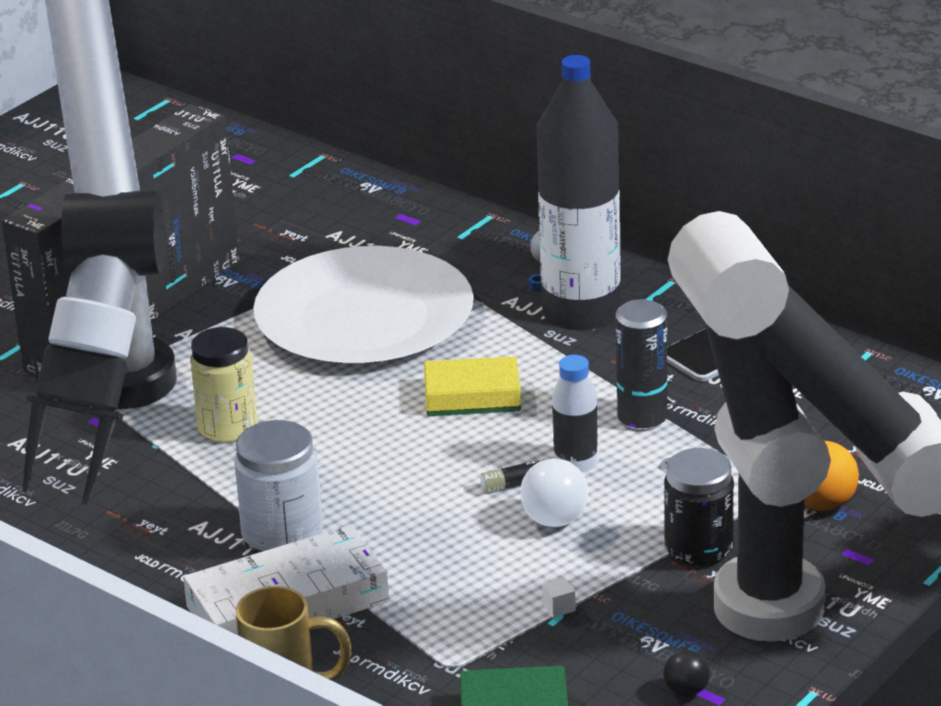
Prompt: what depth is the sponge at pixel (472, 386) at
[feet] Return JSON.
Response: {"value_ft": 10.2}

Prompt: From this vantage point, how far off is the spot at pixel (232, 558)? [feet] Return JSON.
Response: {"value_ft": 9.6}

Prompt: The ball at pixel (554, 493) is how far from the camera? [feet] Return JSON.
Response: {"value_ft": 9.6}

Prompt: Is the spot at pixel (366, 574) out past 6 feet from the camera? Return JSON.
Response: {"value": true}

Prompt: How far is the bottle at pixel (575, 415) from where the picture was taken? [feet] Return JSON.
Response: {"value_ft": 9.8}

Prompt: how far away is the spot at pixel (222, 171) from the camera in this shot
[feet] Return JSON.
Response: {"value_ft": 11.0}

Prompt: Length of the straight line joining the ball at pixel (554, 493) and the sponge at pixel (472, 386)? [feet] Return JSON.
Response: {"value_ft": 0.8}

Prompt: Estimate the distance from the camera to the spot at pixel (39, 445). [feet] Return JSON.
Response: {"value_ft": 10.2}

